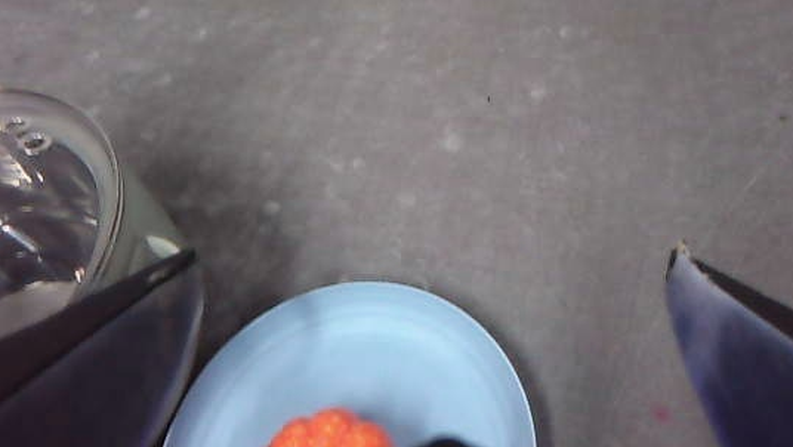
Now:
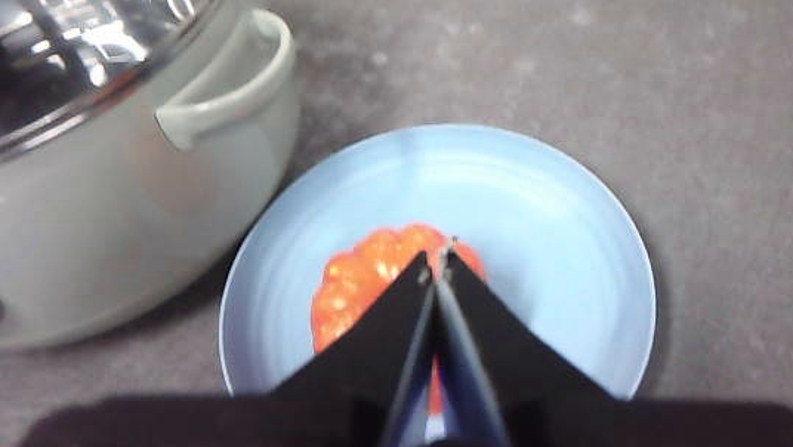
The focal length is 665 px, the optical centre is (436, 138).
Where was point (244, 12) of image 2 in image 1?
[140, 240]
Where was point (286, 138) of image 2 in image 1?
[192, 330]
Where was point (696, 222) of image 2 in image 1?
[565, 344]
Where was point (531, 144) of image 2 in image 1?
[419, 294]
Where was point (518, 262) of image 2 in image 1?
[420, 409]
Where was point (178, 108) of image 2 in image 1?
hidden
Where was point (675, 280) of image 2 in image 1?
[553, 404]
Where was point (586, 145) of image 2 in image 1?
[468, 278]
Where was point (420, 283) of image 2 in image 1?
on the gripper
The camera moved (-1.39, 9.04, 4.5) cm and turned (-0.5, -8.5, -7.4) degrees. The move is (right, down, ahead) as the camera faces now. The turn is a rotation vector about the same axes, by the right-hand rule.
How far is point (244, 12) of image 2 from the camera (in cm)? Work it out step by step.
Same point in image 1: (140, 240)
Lens distortion: small
Without the rotation = (140, 240) rotated by (0.5, 8.5, 7.4) degrees = (242, 198)
Shift in y = 198 - 12 = 186 px
Pixels from centre = 198 - 138 = 60 px
Depth = (focal length * move down - pixels from centre * move ahead) / shift = (665 * 9.04 - 60 * 4.5) / 186 = (6011.6 - 270) / 186 = 5741.6 / 186 = 30.9 cm
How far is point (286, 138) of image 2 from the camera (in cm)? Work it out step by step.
Same point in image 1: (192, 330)
Lens distortion: small
Without the rotation = (192, 330) rotated by (0.5, 8.5, 7.4) degrees = (278, 290)
Shift in y = 290 - 138 = 152 px
Pixels from centre = 290 - 138 = 152 px
Depth = (focal length * move down - pixels from centre * move ahead) / shift = (665 * 9.04 - 152 * 4.5) / 152 = (6011.6 - 684) / 152 = 5327.6 / 152 = 35.1 cm
